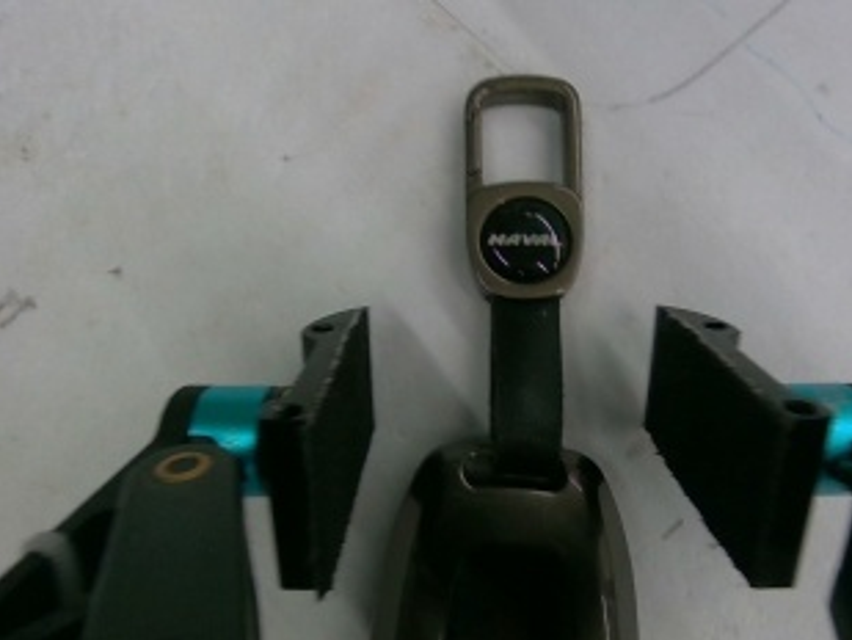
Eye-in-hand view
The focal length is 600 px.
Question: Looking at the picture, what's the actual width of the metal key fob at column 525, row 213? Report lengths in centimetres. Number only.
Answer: 2.0

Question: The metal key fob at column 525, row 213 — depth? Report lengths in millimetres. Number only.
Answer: 100

